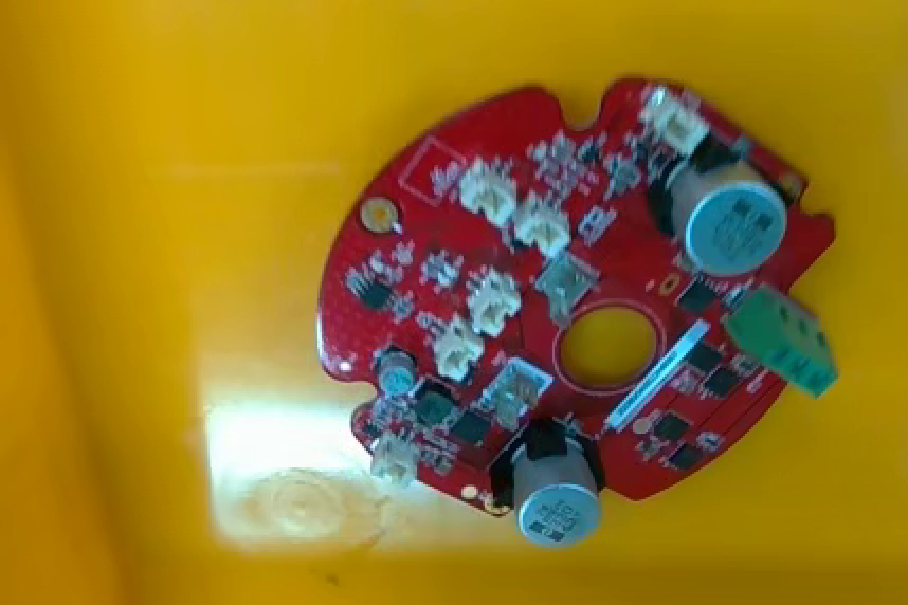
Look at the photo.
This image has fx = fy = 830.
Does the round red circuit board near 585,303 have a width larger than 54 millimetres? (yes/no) yes
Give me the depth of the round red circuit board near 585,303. About 15.1 centimetres.
